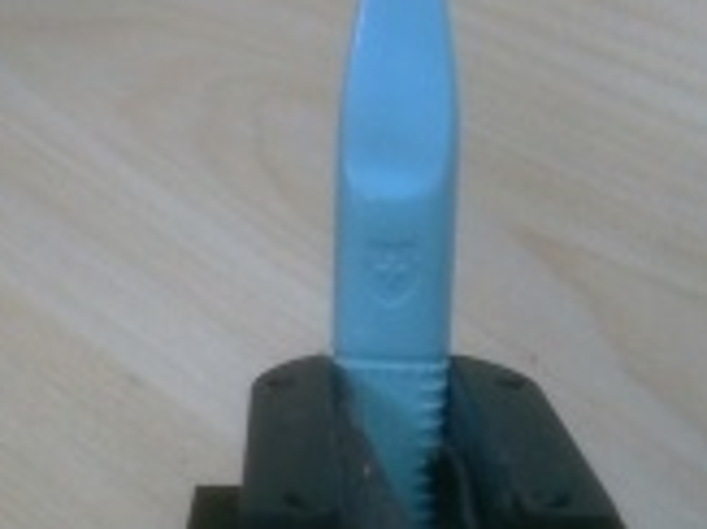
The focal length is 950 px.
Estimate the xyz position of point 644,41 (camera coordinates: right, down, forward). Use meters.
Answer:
(0.065, -0.050, 0.224)

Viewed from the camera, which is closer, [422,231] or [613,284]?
[422,231]

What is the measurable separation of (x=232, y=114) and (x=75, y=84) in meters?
0.04

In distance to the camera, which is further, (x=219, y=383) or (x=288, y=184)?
(x=288, y=184)

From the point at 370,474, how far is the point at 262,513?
0.054 ft

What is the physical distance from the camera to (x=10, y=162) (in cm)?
22.1

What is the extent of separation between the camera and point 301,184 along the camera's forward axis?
0.21 m

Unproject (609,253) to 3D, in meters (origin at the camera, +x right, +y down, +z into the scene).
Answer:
(0.051, -0.002, 0.194)

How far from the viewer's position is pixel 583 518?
2.62 inches

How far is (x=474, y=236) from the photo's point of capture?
7.83 inches

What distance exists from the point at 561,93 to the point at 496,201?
1.29 inches

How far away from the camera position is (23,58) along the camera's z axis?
0.787 ft

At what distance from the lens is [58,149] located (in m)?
0.22

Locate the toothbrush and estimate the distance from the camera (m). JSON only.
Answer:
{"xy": [401, 132], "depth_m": 0.079}

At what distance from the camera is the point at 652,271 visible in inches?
7.52

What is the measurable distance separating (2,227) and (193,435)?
7.1 centimetres

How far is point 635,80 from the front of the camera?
0.22 meters

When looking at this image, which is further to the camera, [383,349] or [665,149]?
[665,149]
